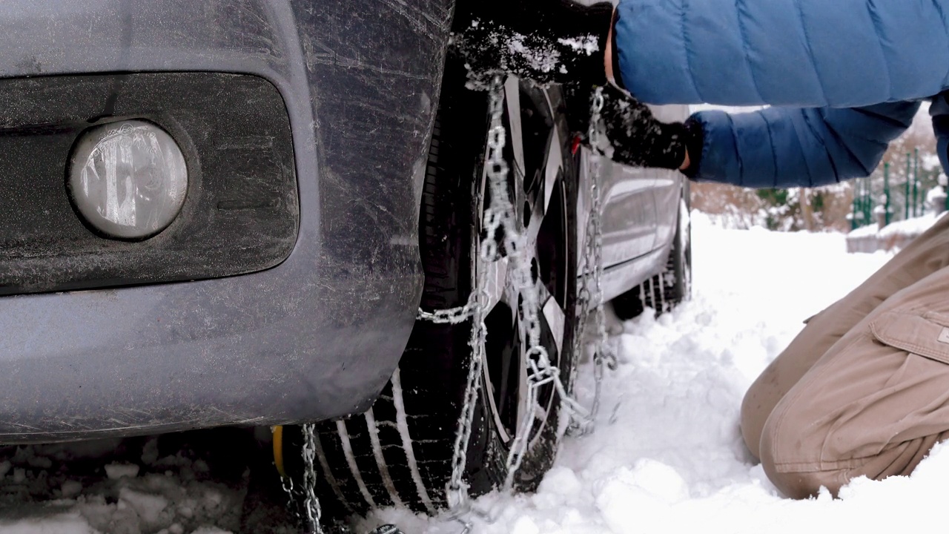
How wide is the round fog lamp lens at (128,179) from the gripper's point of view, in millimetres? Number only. 94
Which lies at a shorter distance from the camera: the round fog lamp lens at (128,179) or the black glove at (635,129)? round fog lamp lens
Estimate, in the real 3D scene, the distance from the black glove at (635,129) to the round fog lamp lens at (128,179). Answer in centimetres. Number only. 75.9
